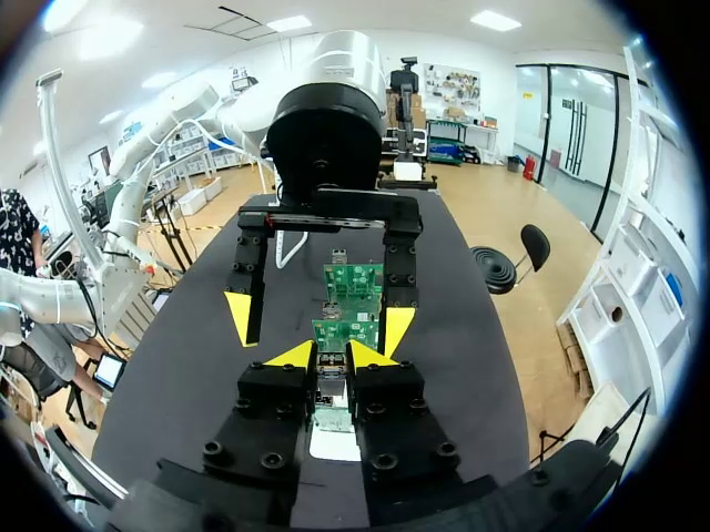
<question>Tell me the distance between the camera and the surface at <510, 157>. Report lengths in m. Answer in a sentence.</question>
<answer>The surface at <510, 157> sits 3.21 m from the camera.</answer>
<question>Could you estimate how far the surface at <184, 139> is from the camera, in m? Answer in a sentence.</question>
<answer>Measured from the camera, the surface at <184, 139> is 3.77 m away.</answer>
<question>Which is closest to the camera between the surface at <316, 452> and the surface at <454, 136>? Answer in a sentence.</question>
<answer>Of the surface at <316, 452> and the surface at <454, 136>, the camera is closer to the surface at <316, 452>.</answer>
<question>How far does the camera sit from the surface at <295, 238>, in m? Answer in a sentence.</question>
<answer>From where the picture was taken, the surface at <295, 238> is about 0.56 m away.</answer>
